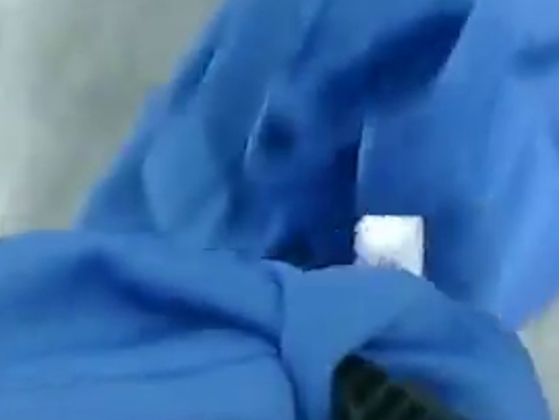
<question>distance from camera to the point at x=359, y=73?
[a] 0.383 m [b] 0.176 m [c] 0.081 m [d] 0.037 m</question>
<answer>[b]</answer>
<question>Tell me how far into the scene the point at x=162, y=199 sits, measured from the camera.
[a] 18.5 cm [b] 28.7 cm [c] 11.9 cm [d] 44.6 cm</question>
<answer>[a]</answer>
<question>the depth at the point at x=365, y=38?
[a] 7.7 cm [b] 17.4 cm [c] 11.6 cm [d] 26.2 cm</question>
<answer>[b]</answer>
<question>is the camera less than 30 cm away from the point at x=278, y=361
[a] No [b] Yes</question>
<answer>[b]</answer>
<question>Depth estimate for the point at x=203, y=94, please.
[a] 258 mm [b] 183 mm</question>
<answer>[b]</answer>
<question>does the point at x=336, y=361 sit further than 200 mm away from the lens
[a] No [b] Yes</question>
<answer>[a]</answer>
